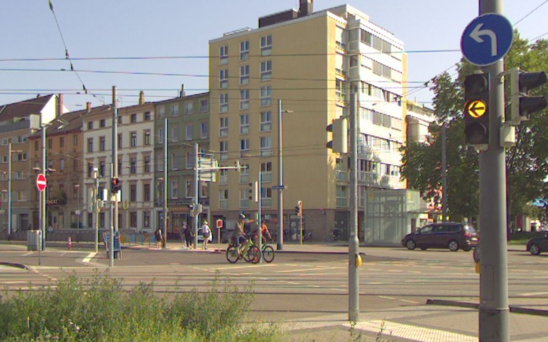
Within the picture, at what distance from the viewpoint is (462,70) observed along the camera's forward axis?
801 centimetres

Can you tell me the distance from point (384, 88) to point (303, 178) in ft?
54.0

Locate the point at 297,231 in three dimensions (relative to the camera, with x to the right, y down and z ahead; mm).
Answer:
(2382, 6118, 67167)

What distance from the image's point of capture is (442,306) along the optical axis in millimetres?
11324

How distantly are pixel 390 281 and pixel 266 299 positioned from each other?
4916mm

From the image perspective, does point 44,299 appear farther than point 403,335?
No

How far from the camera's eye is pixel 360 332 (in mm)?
8396

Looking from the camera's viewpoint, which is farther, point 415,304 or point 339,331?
point 415,304

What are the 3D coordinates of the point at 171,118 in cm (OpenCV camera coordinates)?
(-1291, -634, 7868)

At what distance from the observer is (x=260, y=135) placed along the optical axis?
7160cm

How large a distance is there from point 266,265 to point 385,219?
30318 mm

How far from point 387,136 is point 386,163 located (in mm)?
3066

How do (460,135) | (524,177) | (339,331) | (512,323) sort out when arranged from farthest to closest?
(524,177), (512,323), (339,331), (460,135)

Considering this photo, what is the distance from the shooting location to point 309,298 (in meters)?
12.3

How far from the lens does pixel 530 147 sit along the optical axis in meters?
63.3

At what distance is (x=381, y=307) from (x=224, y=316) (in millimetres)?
5235

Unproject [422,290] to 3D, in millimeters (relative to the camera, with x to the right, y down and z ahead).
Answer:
(3109, 2463, 13912)

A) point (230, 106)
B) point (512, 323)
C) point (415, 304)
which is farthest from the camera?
point (230, 106)

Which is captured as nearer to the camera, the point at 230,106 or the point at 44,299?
the point at 44,299

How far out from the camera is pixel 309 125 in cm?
6766

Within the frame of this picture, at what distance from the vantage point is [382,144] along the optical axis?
75.2 m

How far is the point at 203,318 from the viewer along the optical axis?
676cm

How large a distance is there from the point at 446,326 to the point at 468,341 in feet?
3.80
